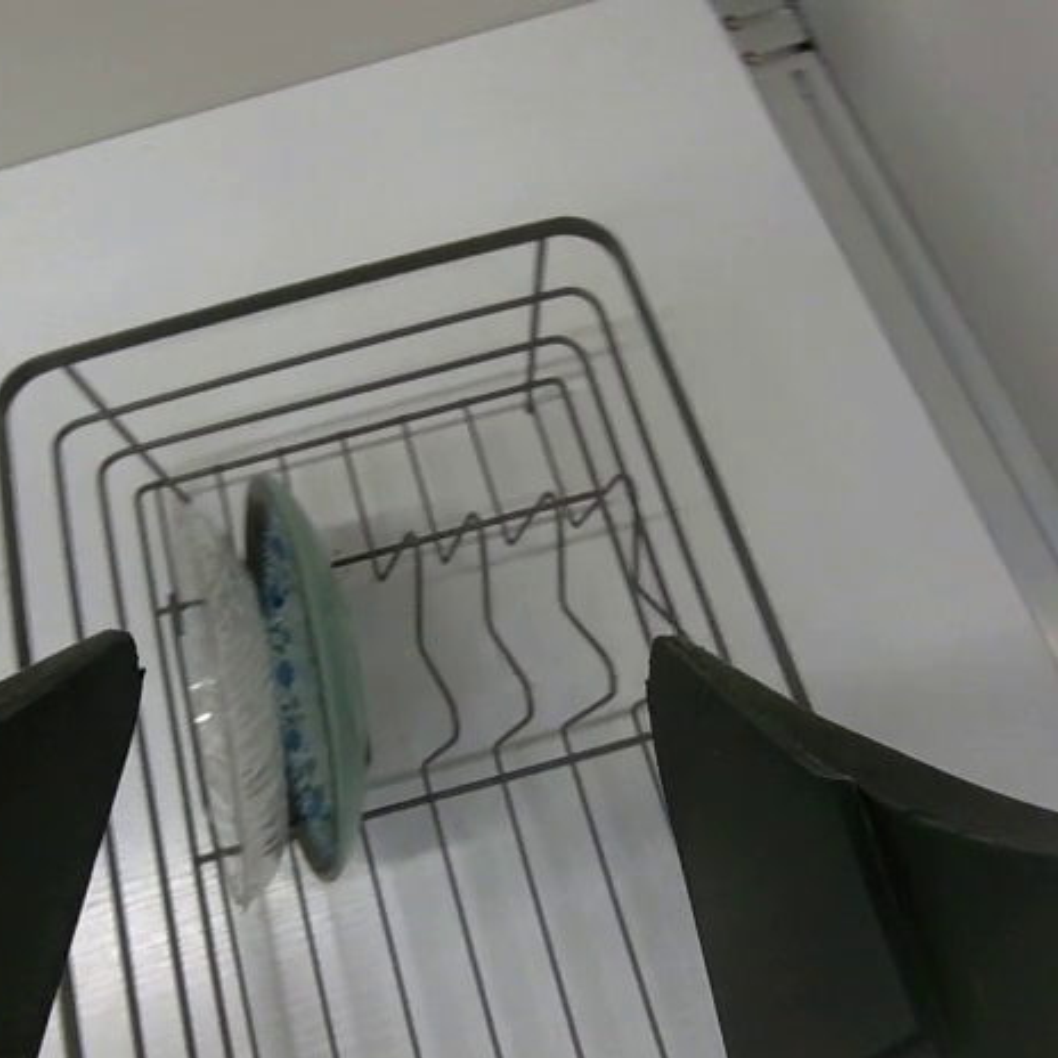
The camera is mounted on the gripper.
Tip to tip, the blue-green plate at (304, 605) measures about 0.131 m.
For the blue-green plate at (304, 605) versus the dish rack at (473, 409), the deeper object is the dish rack.
